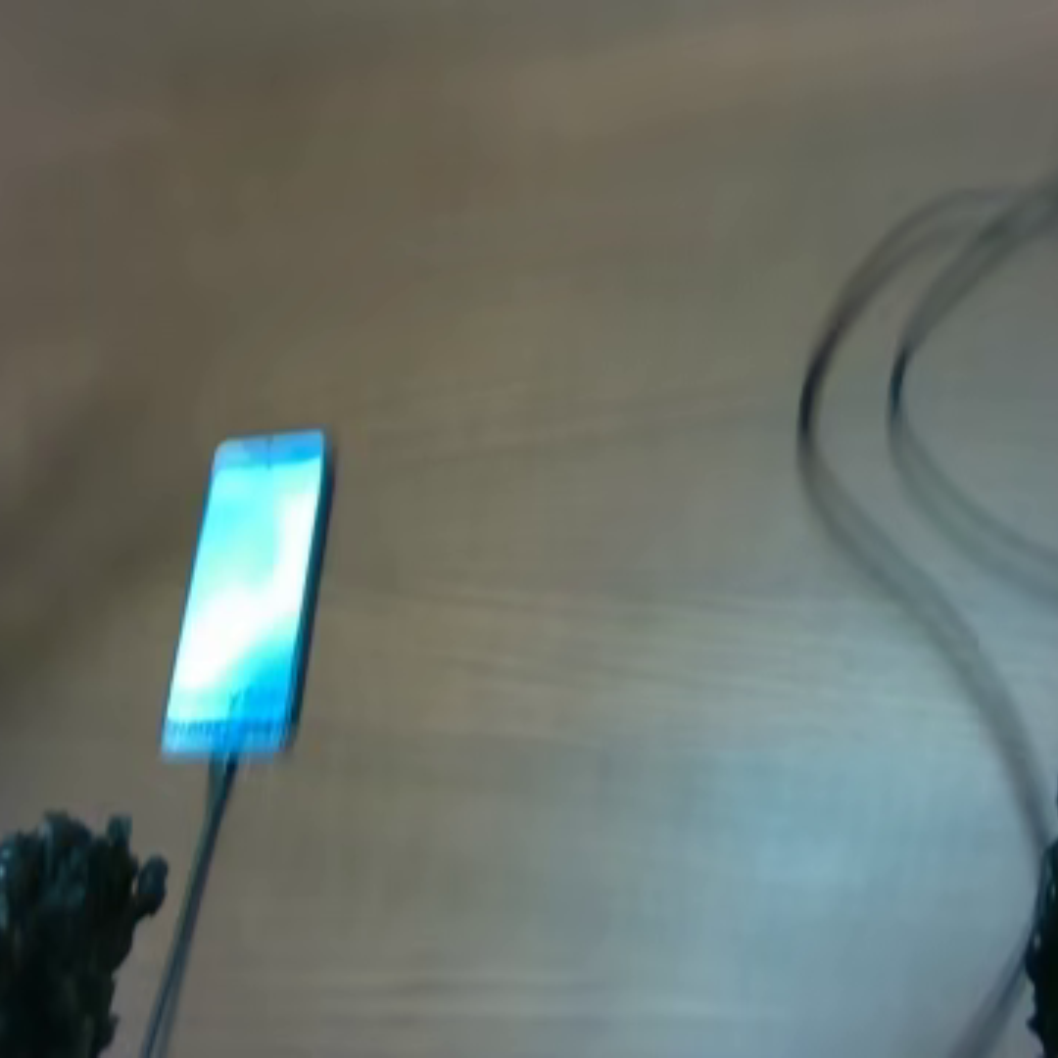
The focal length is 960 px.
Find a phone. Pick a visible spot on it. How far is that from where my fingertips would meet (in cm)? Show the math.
Where the fingertips would meet: pixel (592, 874), depth ≈ 9.5 cm
Phone: pixel (239, 665), depth ≈ 48.3 cm
Ahead = object depth − fingertip depth = 48.3 − 9.5 = 38.8 cm
Right of the fingertips ≈ -18.0 cm
Down from the fingertips ≈ 3.7 cm
Total distance = √(ahead² + right² + down²) = √(38.8² + (-18.0)² + 3.7²) = 42.9 cm
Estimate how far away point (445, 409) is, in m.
0.513
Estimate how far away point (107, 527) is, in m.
0.552
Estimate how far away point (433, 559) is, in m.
0.480
